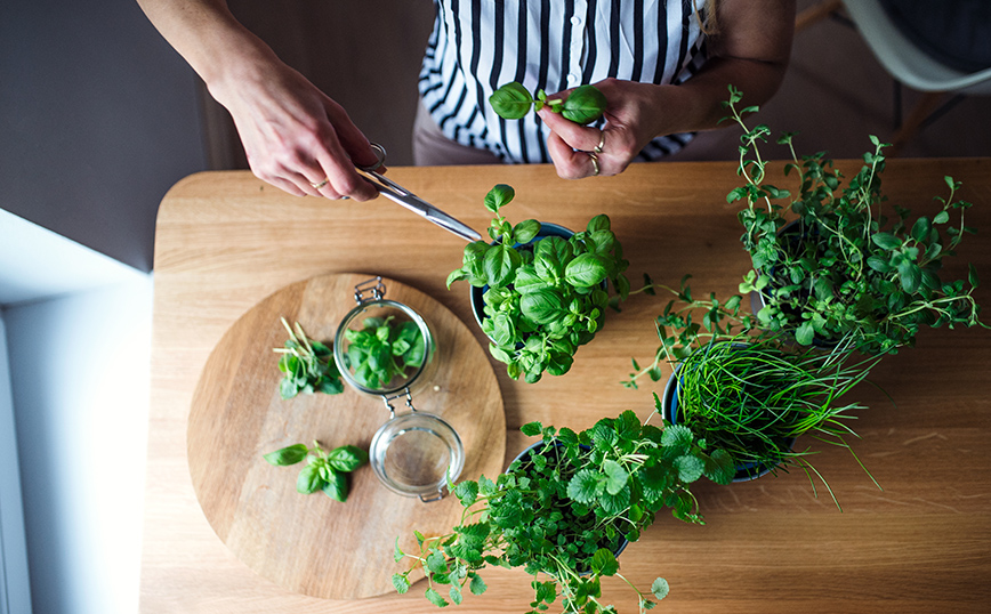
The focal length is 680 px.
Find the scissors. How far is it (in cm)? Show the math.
Location: (413, 199)
Edges: (355, 164), (477, 240)
Size in the image = sqrt((477 - 355)^2 + (240 - 164)^2) = 144 px
Physical size: about 13.6 cm
Distance = focal length * physical size / size in the image = 680 * 13.6 / 144 = 64.2 cm
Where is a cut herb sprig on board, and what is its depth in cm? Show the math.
Location: (321, 467)
Edges: (264, 458), (365, 462)
Size in the image = sqrt((365 - 264)^2 + (462 - 458)^2) = 101 px
Physical size: about 9.7 cm
Distance = focal length * physical size / size in the image = 680 * 9.7 / 101 = 65.3 cm
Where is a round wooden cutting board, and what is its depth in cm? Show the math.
Location: (333, 420)
Edges: (224, 541), (459, 320)
Size in the image = sqrt((459 - 224)^2 + (541 - 320)^2) = 323 px
Physical size: about 31.7 cm
Distance = focal length * physical size / size in the image = 680 * 31.7 / 323 = 66.7 cm
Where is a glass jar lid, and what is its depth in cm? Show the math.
Location: (417, 455)
Edges: (371, 442), (462, 467)
Size in the image = sqrt((462 - 371)^2 + (467 - 442)^2) = 94 px
Physical size: about 9.2 cm
Distance = focal length * physical size / size in the image = 680 * 9.2 / 94 = 66.6 cm
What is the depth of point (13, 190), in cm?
68.8
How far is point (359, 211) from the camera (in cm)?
71.5
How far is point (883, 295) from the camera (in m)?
0.554
